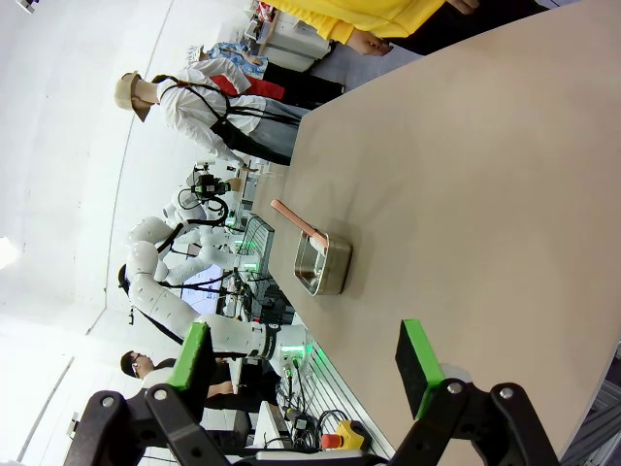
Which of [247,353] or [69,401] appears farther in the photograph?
[69,401]

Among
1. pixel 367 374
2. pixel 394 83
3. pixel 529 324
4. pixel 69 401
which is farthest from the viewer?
pixel 69 401

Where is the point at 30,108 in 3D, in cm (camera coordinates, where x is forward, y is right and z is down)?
(346.8, -388.1, -179.0)

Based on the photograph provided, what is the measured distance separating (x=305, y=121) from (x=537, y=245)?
3.412 ft

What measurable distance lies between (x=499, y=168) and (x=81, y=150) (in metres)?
4.916

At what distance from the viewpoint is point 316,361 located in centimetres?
108.4

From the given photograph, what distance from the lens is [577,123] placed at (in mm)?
262

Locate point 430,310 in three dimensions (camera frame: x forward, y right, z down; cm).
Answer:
(43.7, 15.5, 9.4)

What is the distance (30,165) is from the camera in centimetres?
362.0

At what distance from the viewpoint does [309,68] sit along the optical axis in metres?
4.642

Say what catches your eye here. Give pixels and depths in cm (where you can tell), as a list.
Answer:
- yellow hoodie [369, 15]
- table [485, 175]: 38.4 cm

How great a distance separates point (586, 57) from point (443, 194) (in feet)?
0.870

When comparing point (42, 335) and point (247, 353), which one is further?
point (42, 335)

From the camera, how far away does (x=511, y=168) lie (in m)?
0.345

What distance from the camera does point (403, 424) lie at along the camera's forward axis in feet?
1.408

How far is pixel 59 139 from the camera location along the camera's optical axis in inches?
146.45

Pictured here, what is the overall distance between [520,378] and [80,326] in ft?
16.262

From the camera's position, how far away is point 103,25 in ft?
11.848
